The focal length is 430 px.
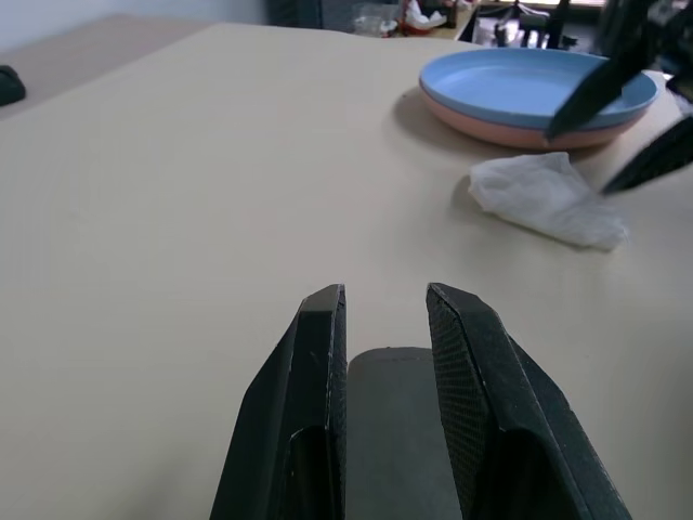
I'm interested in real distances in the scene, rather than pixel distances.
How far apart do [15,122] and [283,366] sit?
45.8 centimetres

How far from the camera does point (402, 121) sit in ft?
1.199

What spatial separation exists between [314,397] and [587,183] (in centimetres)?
28.2

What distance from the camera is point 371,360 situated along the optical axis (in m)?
0.153

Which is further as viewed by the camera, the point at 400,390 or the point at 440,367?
the point at 400,390

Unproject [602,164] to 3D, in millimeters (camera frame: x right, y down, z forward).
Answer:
(178, -68, 298)

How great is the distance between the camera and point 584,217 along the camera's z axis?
241 millimetres

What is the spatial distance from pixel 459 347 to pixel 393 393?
0.076 m

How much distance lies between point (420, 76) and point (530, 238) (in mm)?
197

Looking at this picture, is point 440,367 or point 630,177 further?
point 630,177

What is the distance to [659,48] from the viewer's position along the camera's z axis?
0.225m

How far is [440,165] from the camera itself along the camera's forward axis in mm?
311

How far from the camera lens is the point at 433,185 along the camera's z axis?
29.0 cm

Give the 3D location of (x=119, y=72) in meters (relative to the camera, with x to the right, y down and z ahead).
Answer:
(-0.262, -0.217, 0.487)

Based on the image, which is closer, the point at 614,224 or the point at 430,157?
the point at 614,224

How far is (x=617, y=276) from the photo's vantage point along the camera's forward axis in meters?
0.222

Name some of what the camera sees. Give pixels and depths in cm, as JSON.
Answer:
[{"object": "pink plate", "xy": [507, 138], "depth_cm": 31.6}]

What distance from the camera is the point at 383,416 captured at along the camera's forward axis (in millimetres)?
135
